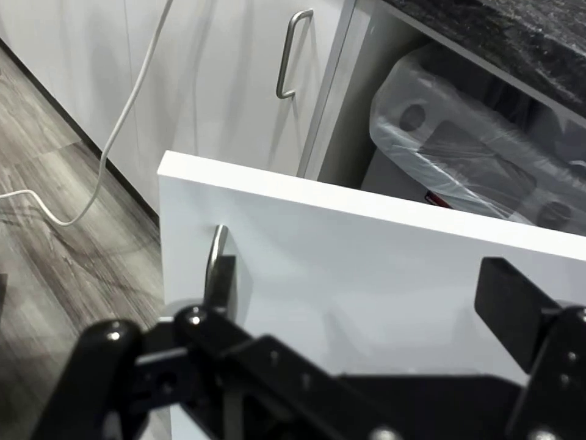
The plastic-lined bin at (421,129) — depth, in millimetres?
509
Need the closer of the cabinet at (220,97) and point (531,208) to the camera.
point (531,208)
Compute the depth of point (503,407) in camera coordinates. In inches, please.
3.4
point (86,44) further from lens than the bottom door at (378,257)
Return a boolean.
true
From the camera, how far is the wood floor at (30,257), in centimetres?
108.8
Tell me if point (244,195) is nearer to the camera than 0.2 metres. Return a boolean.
false
